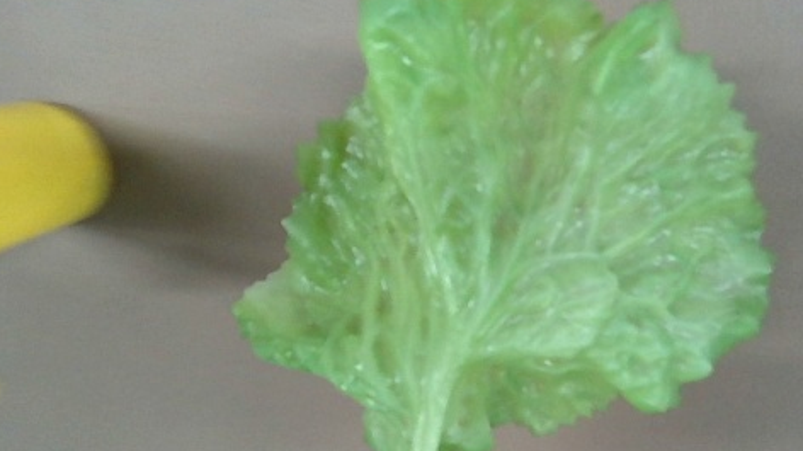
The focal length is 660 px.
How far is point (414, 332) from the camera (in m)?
0.14
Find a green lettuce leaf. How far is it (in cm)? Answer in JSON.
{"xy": [524, 223], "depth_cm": 13.8}
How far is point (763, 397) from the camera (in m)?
0.25
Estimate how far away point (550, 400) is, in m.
0.15
